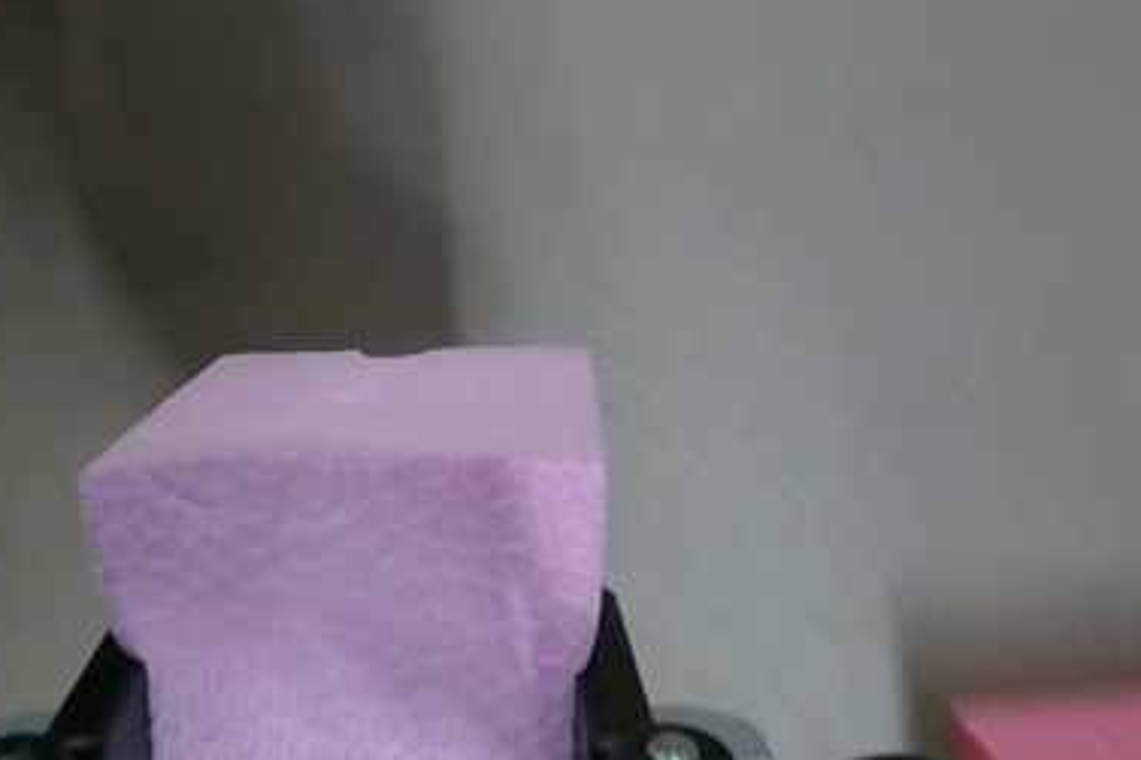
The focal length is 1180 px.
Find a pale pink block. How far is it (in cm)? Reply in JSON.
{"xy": [352, 543], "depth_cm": 13.0}
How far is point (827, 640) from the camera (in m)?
0.267
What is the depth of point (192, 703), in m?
0.135
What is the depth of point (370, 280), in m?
0.262
